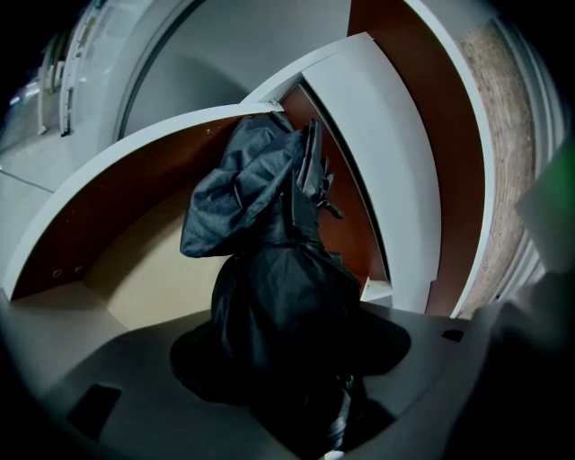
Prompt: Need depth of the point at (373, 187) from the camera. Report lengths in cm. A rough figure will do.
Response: The camera is 12cm from the point at (373, 187).

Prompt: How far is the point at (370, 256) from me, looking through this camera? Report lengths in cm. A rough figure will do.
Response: The point at (370, 256) sits about 18cm away.

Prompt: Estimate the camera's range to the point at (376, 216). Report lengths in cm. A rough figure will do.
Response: It's 13cm away.

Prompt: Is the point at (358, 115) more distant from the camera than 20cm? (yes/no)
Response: no

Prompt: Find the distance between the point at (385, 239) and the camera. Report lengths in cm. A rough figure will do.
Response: Approximately 14cm.

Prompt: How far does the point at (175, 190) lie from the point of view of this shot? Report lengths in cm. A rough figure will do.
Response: Its depth is about 12cm.

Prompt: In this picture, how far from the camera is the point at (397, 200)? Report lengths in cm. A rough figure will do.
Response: I'd estimate 11cm.

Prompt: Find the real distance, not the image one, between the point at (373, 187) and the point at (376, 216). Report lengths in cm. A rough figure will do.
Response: They're about 3cm apart.

